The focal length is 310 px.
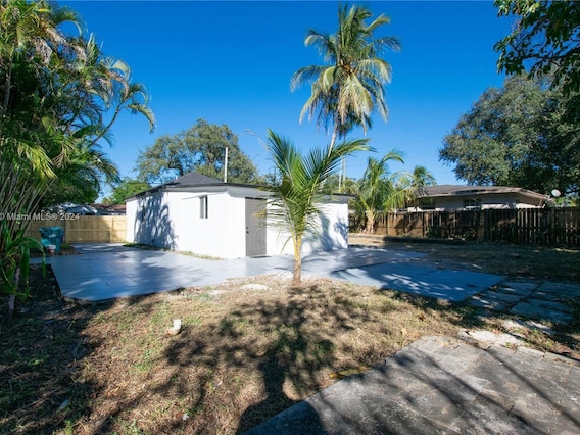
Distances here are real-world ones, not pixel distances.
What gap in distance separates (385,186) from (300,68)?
713 cm

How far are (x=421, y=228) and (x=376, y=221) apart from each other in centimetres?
266

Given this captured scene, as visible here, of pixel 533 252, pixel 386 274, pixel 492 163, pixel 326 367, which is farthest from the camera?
pixel 492 163

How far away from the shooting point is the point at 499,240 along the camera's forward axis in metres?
14.2

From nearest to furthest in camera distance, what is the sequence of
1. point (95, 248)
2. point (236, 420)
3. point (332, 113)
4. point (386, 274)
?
point (236, 420), point (386, 274), point (95, 248), point (332, 113)

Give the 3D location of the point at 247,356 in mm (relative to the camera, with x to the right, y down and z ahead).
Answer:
(-389, 1267, 2762)

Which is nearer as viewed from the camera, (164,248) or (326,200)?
(326,200)

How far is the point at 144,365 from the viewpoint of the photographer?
2590 millimetres

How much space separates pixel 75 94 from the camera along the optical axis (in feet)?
28.3

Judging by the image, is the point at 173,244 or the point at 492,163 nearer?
the point at 173,244

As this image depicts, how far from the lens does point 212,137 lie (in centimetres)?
2882

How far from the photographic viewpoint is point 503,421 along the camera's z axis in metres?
1.95

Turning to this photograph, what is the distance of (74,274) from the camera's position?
6.38m

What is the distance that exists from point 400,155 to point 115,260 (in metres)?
12.7

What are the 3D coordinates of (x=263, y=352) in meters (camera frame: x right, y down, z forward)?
(-0.25, 1.26, 2.84)

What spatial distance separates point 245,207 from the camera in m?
9.32

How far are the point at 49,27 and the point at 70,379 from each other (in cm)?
860

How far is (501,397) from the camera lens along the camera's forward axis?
86.7 inches

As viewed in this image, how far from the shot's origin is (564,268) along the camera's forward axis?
742 centimetres

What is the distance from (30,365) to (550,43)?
7.40 metres

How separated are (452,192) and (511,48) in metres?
15.1

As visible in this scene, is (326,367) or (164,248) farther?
(164,248)

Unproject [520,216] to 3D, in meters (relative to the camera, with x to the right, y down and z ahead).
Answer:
(9.75, -0.02, 13.46)
